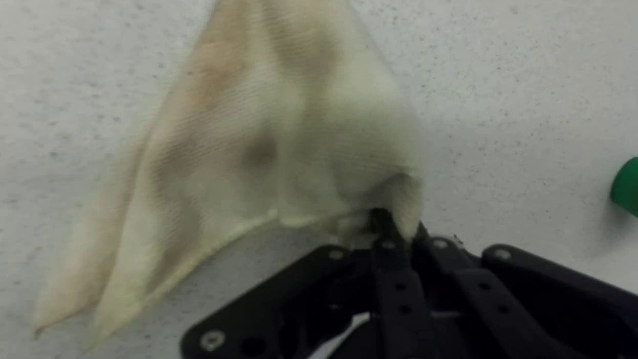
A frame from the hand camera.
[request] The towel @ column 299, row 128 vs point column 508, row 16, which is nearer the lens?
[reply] The towel @ column 299, row 128
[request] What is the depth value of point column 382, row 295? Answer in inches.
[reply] Around 3.7 inches
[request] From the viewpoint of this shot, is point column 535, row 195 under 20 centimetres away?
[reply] No
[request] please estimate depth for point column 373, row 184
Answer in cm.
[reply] Around 16.5 centimetres
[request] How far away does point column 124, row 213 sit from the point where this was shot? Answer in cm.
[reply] Around 17.7 centimetres
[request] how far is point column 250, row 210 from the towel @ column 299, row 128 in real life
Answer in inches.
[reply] Around 2.1 inches
